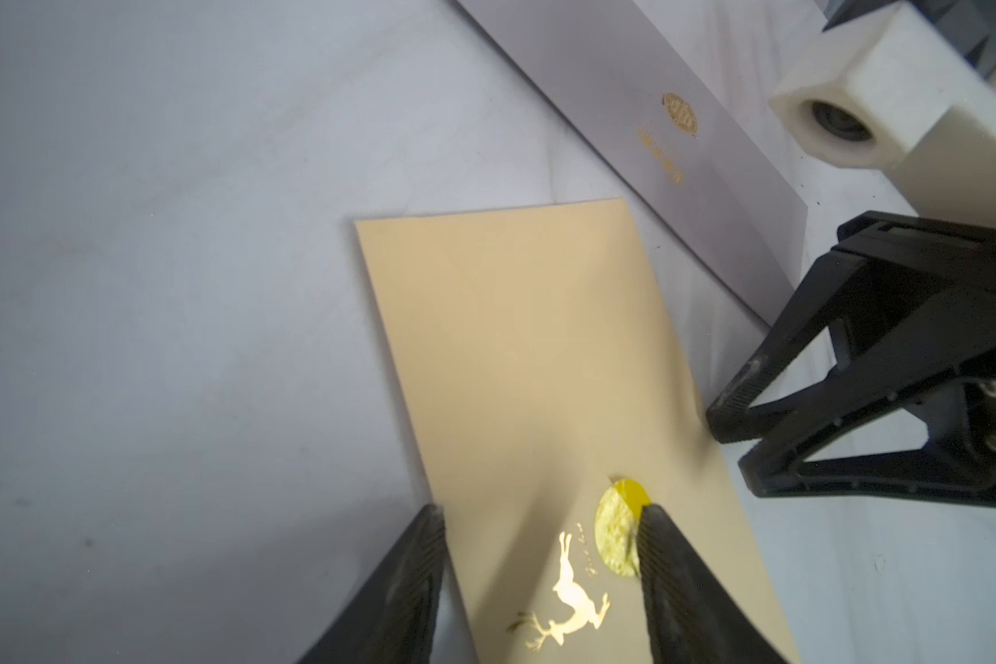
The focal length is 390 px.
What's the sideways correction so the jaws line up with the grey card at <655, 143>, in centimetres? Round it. Approximately 5 centimetres right.
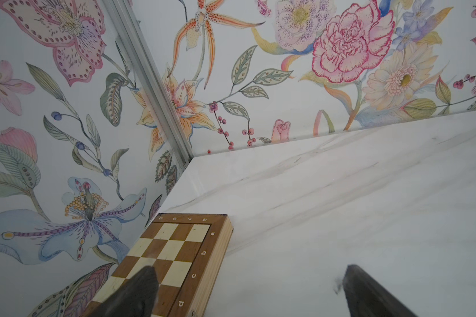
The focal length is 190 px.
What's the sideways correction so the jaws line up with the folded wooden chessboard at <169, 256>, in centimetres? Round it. Approximately 10 centimetres left.
